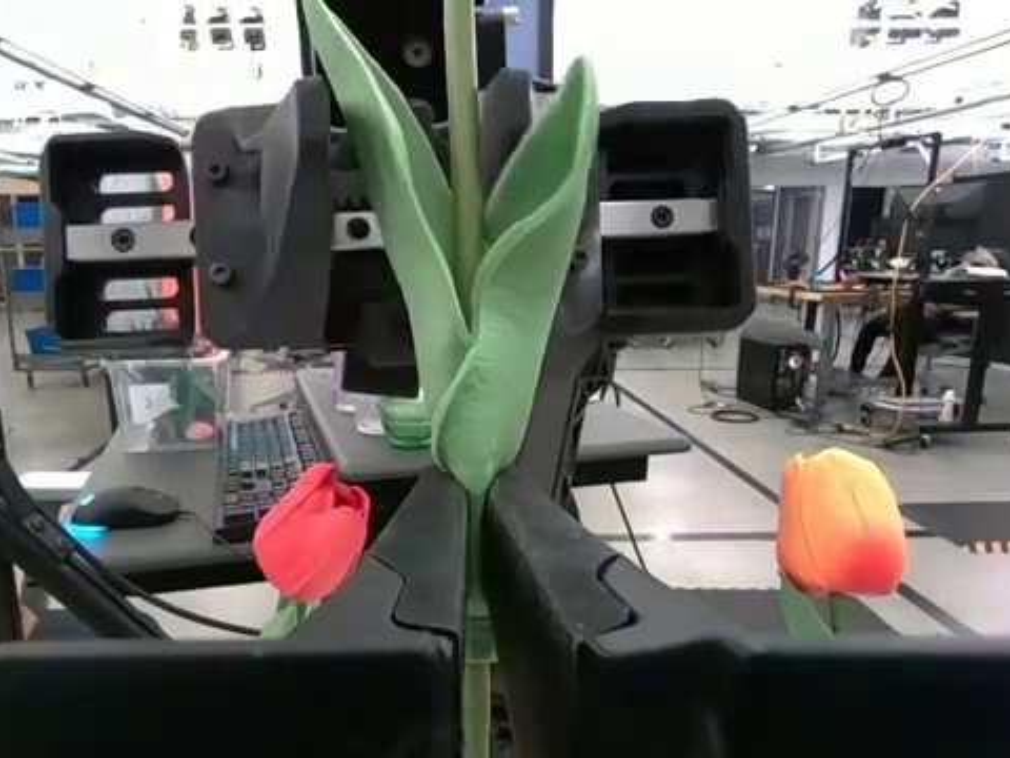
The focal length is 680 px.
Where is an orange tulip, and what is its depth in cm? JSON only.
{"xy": [840, 529], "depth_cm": 19.1}
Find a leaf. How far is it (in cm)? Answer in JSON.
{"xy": [394, 154], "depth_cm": 11.1}
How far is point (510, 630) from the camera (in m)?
0.082
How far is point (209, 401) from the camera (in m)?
1.088
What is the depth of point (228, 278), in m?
0.164
